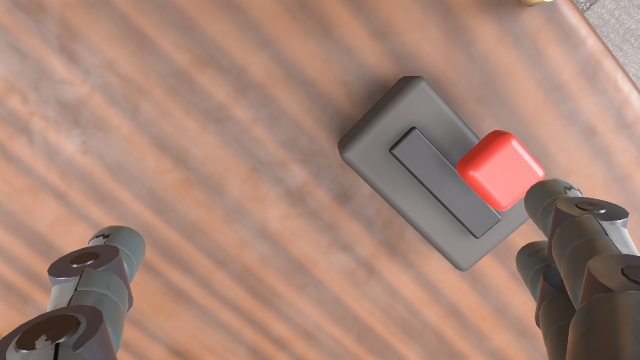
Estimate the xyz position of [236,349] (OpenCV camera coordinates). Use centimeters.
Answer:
(-9.2, 18.7, 39.5)

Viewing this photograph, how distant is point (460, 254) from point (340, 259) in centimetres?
11.7

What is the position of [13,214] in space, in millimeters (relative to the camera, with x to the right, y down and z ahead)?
(-297, 33, 347)

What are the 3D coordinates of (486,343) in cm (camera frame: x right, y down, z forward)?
(18.6, 18.3, 40.0)

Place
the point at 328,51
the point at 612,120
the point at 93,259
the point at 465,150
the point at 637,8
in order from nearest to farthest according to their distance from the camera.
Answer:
the point at 93,259
the point at 465,150
the point at 328,51
the point at 612,120
the point at 637,8

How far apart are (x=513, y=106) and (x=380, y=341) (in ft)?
0.91

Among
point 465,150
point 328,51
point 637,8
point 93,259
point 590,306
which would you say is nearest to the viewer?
point 590,306

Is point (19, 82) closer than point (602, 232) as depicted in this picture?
No

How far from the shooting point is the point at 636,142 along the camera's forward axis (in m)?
0.34

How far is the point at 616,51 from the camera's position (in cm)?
103.3

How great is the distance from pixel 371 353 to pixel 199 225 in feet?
0.77

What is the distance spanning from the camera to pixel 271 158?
1.104 feet

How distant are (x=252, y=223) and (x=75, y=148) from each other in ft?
0.58

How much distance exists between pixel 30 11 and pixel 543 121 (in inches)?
18.03

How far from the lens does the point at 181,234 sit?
35.6 cm

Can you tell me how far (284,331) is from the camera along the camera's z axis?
1.280 ft

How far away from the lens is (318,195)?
1.140 ft

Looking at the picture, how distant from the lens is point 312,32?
307mm

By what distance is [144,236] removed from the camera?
356mm

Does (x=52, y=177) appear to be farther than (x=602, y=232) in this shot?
Yes

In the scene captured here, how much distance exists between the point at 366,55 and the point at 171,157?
20.1 centimetres

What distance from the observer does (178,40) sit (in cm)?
30.6

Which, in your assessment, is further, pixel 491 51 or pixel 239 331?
pixel 239 331
